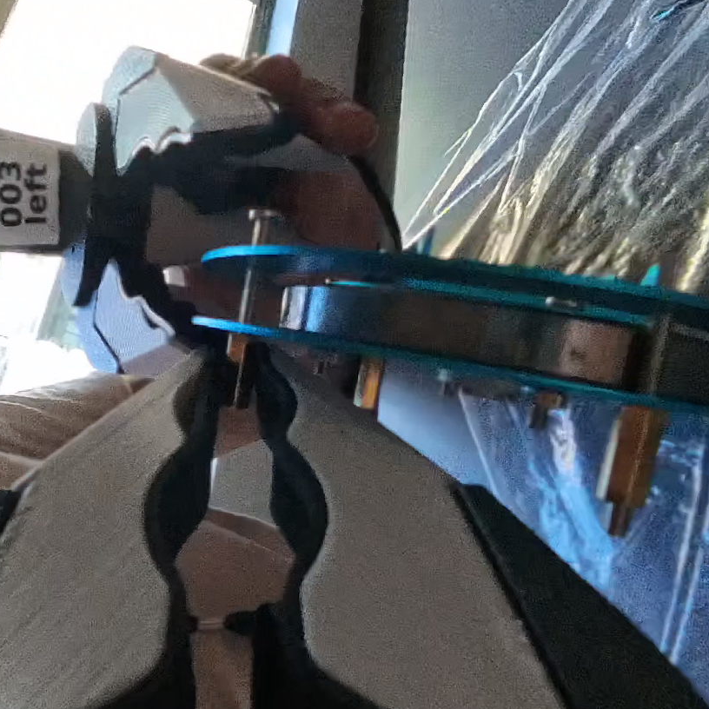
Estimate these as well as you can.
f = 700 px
> Please report the distance between the lens and pixel 408,646. Tell me briefly.
The estimated depth of pixel 408,646 from the camera is 0.072 m.
> How far do you reckon pixel 110,24 is from pixel 254,351? Tell me briefly.
The straight-line distance between pixel 110,24 and pixel 254,351 is 2.796 m.
> In terms of distance to the camera, which is greater: pixel 254,351 or pixel 110,24? Tell me briefly.
Of the two, pixel 254,351 and pixel 110,24, the farther is pixel 110,24.
> Which one's further back, pixel 473,250 or pixel 281,301? Tell me briefly.
Of pixel 473,250 and pixel 281,301, the one with the larger depth is pixel 473,250.
